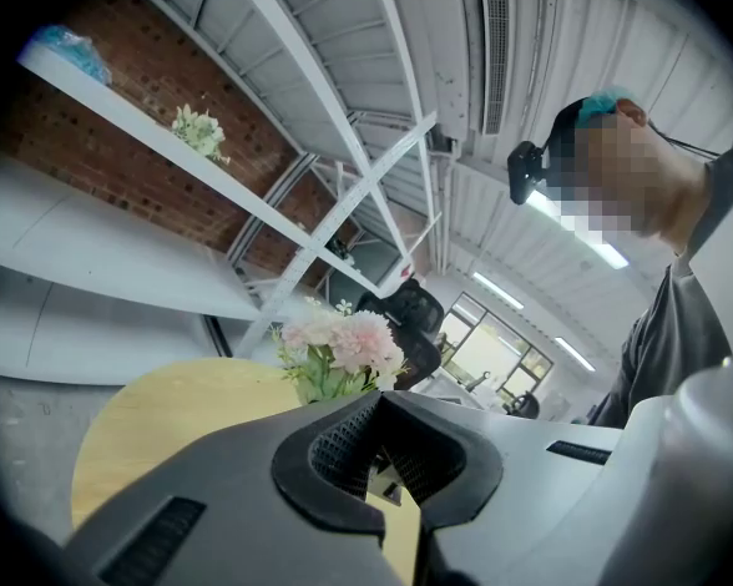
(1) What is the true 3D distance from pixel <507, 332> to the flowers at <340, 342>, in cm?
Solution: I get 571.9 centimeters.
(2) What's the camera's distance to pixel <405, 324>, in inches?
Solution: 30.0 inches.
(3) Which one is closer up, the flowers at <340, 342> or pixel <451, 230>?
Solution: The flowers at <340, 342> is closest.
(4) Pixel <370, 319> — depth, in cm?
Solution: Its depth is about 19.8 centimeters.
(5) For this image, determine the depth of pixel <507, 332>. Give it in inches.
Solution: The camera is 168.9 inches from pixel <507, 332>.
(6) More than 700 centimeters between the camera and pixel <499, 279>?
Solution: No
